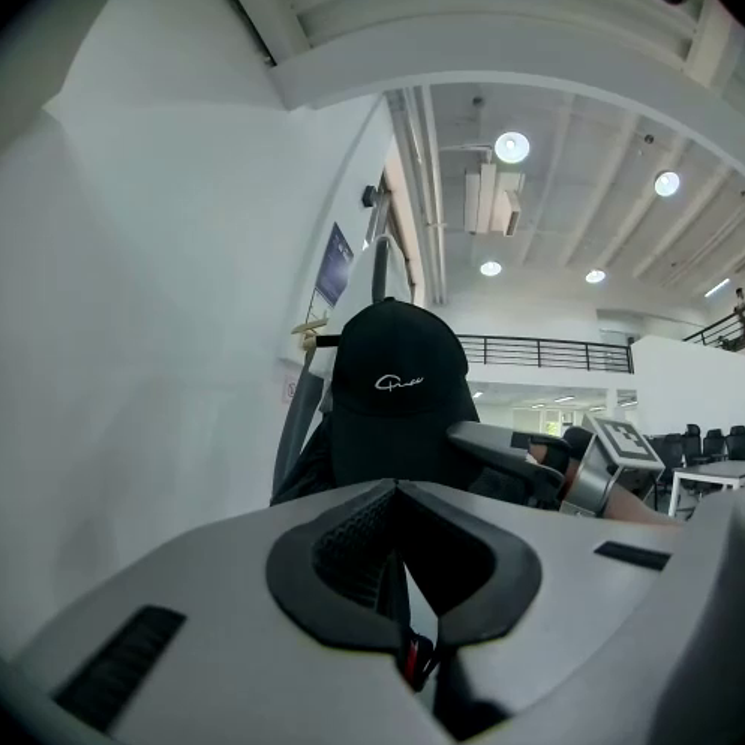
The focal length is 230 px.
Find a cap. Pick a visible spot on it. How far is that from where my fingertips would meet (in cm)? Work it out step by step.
Where the fingertips would meet: at (409, 476), depth: about 11.0 cm
Cap: at (400, 368), depth: about 23.7 cm
Ahead = object depth - fingertip depth = 23.7 - 11.0 = 12.7 cm
Right of the fingertips: about 0.0 cm
Down from the fingertips: about -5.8 cm
Straight-line distance = sqrt(ahead^2 + right^2 + down^2) = sqrt(12.7^2 + 0.0^2 + (-5.8)^2) = 14.0 cm
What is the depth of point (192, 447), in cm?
51.3
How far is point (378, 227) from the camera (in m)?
2.786
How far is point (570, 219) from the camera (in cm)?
381.4
